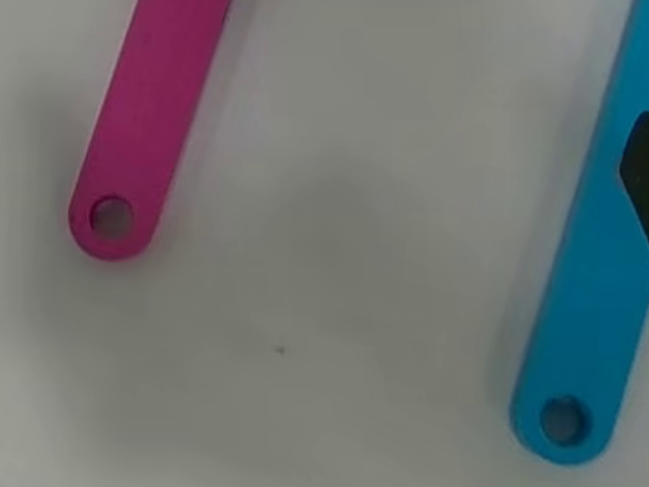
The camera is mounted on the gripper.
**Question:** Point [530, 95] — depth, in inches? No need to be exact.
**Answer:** ~8in.

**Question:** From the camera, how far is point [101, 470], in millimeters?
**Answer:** ~190mm.

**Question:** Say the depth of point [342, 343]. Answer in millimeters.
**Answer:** ~197mm.

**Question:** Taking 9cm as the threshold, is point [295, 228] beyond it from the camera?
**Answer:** Yes.

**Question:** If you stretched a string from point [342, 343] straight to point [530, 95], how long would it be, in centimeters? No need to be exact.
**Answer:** ~6cm.

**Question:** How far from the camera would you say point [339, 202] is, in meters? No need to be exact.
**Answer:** ~0.20m.

